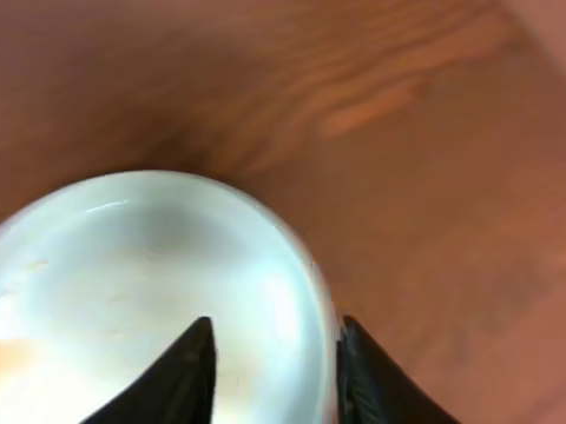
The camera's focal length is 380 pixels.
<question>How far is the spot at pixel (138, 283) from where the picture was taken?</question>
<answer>Approx. 214 mm</answer>
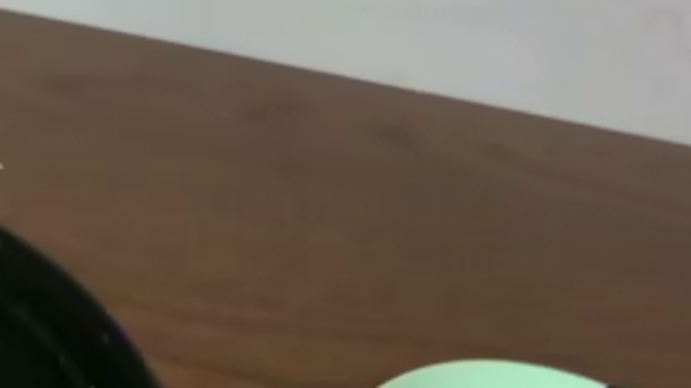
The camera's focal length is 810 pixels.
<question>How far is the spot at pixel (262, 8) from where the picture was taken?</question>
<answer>Approx. 592 mm</answer>
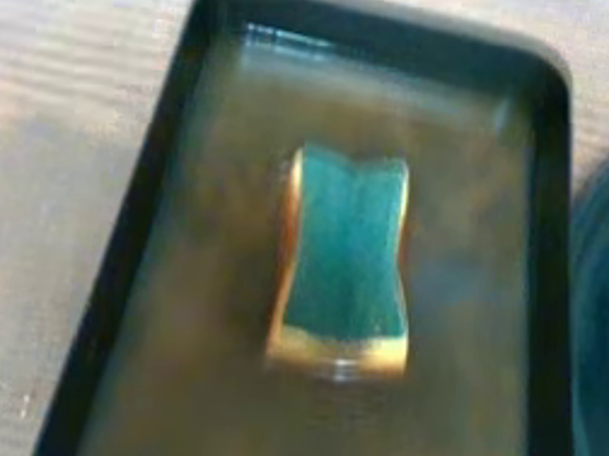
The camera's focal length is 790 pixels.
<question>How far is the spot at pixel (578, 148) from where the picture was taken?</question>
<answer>Approx. 407 mm</answer>
